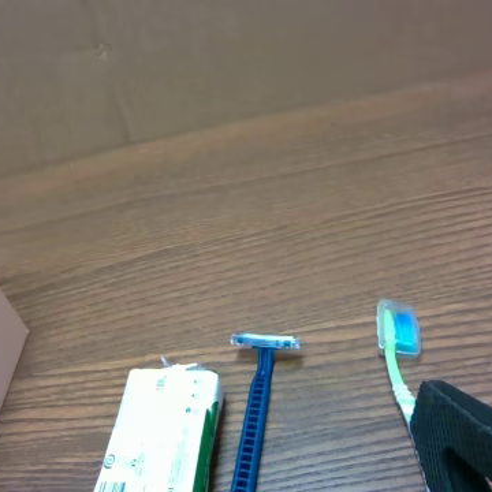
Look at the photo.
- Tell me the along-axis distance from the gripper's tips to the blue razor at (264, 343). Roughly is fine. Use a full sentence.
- Measured along the approach axis, the fingertips are short of the blue razor at (264, 343) by 6 in.
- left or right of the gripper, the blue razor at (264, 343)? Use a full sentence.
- From the hand's current position, the blue razor at (264, 343) is to the right.
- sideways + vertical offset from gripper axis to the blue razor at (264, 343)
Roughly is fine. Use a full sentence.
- To line the gripper up with the blue razor at (264, 343) in its own frame, it should move 2 in to the right and 4 in down.
